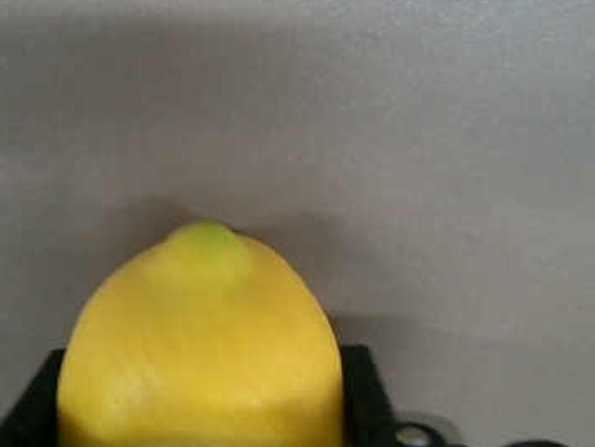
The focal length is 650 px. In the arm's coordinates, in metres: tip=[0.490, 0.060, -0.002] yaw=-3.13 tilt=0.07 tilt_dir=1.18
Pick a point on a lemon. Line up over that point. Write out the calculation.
Lemon: at (199, 399)
Going straight down, the gripper lands at: (210, 374)
Gap right in the picture ≈ 0.002 m
Gap up in the picture ≈ 0.019 m, ignoring height (the point only appears below the landing spot because of the viewpoint)
Picture right, in the arm's axes = (cos(yaw), sin(yaw)) = (cos(-3.13), sin(-3.13)) = (-1.000, -0.012)
Picture up, in the arm's axes = (-sin(yaw), cos(yaw)) = (0.012, -1.000)
Move = gap right · picture right + gap up · picture up = 0.002 · (-1.000, -0.012) + 0.019 · (0.012, -1.000) = (-0.002, -0.019) m
Target = tip + move = (0.490, 0.060) + (-0.002, -0.019) = (0.488, 0.041) m
Distance to move = √((-0.002)² + (-0.019)²) = 0.019 m
Already lined up (within 0.02 m)? 0.019 < 0.02, so yes
